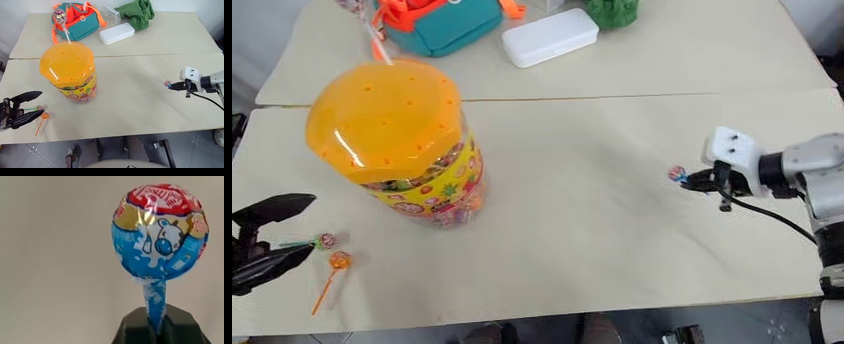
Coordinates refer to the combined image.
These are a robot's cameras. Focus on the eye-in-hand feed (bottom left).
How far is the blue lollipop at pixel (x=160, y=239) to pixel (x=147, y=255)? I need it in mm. 5
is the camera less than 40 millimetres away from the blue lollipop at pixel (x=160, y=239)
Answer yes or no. no
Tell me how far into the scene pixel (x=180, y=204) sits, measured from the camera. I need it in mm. 79
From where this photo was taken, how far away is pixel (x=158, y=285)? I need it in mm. 81
